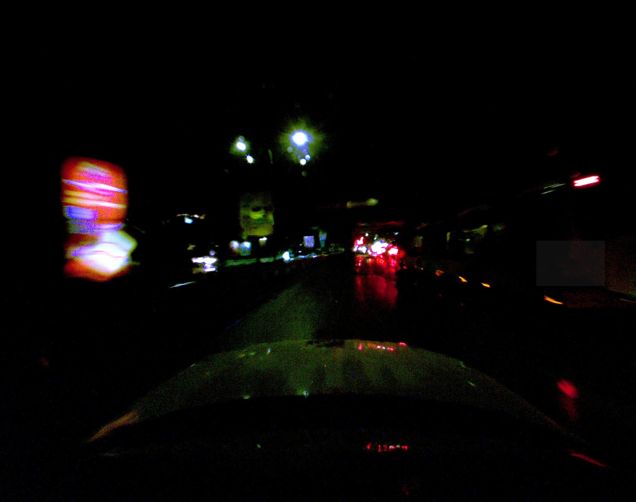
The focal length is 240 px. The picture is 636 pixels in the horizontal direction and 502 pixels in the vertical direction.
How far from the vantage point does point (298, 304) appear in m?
6.89

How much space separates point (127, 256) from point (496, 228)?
36.2ft

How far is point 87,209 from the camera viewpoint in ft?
22.1

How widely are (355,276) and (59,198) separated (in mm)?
12242

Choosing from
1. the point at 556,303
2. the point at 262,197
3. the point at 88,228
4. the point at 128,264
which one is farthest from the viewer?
the point at 262,197

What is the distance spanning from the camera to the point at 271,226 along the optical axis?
51.1ft

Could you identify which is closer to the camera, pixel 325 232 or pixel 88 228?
pixel 88 228

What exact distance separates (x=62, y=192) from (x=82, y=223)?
37.7 inches

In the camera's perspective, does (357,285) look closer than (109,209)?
No

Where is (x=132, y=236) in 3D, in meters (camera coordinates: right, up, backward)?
(-5.86, 0.38, -7.34)

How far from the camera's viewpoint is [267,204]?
1555 centimetres

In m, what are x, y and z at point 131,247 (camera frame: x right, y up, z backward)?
(-6.07, 0.06, -7.57)

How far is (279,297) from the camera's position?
779cm

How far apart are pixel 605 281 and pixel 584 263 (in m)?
0.42

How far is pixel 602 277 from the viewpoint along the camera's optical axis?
4.30 meters

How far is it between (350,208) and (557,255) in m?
27.0

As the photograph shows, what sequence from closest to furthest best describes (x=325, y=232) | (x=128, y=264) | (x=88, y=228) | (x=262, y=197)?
(x=88, y=228), (x=128, y=264), (x=262, y=197), (x=325, y=232)

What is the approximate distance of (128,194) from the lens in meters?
7.47

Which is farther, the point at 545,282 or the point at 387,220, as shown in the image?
the point at 387,220

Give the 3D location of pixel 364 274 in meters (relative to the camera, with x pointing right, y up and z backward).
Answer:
(2.67, -1.55, -15.27)

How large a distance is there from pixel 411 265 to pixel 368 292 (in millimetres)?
8002

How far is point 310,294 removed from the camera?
335 inches

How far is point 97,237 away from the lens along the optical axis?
6818 millimetres
